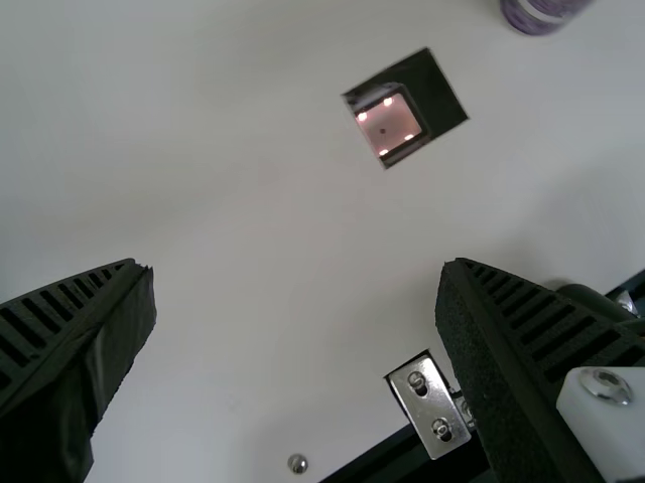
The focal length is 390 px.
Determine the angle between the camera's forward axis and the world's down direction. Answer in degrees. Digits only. 4
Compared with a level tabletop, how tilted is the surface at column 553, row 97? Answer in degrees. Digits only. 0
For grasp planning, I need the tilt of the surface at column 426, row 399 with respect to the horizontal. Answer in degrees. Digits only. 0
